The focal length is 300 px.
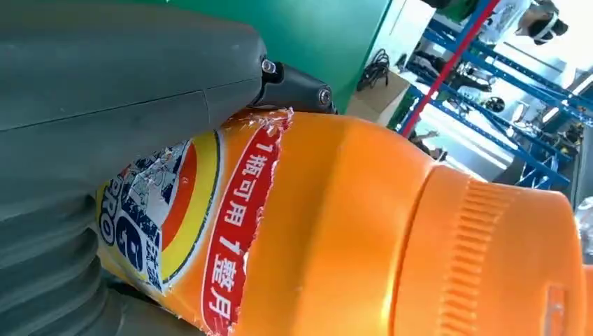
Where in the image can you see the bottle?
(350, 224)

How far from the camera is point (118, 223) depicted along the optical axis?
0.353 feet
